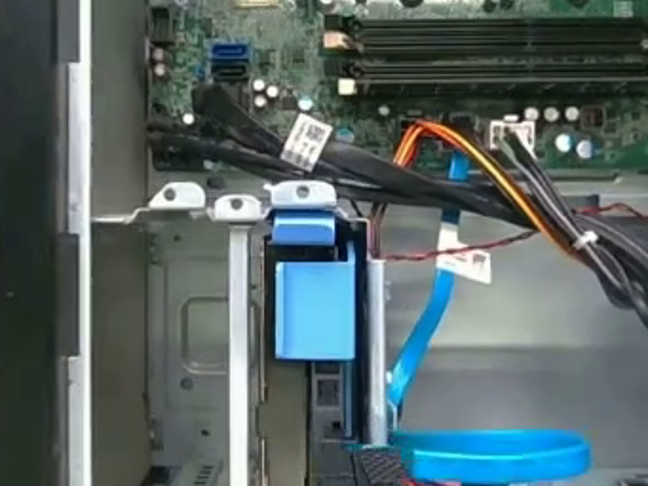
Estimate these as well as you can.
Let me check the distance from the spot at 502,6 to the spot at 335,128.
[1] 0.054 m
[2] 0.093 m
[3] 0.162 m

2

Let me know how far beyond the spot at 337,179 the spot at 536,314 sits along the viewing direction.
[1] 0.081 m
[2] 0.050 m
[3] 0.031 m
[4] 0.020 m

1

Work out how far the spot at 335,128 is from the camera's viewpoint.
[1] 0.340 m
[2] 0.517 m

1

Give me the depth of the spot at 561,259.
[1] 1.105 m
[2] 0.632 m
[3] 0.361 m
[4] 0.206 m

3

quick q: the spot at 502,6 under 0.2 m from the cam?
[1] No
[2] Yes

1

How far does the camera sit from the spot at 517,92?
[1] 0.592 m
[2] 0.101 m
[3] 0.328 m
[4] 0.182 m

3

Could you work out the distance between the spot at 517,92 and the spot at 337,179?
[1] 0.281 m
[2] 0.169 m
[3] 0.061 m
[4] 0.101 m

4

